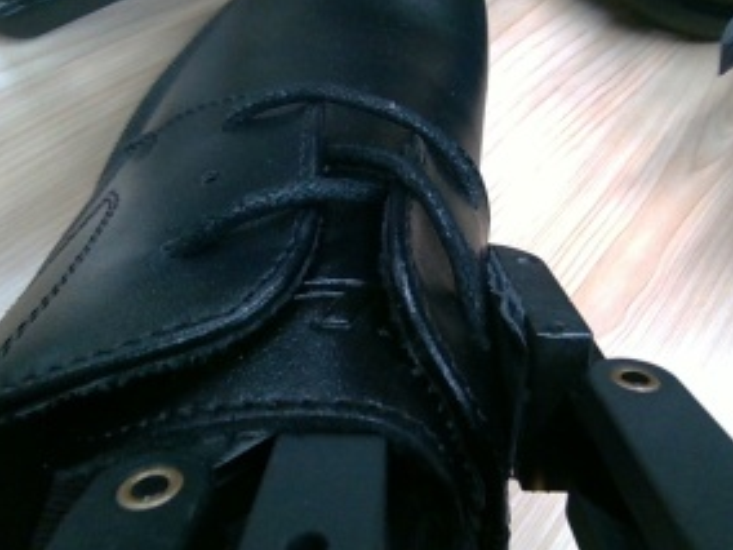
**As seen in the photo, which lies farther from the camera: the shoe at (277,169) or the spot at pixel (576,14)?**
The spot at pixel (576,14) lies farther out.

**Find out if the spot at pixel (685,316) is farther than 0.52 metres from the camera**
No

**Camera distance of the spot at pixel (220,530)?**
The depth is 6.1 centimetres.

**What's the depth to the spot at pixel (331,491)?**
Close to 5.6 centimetres.

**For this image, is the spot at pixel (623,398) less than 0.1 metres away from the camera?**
Yes

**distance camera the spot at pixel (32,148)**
Approximately 19.3 centimetres.

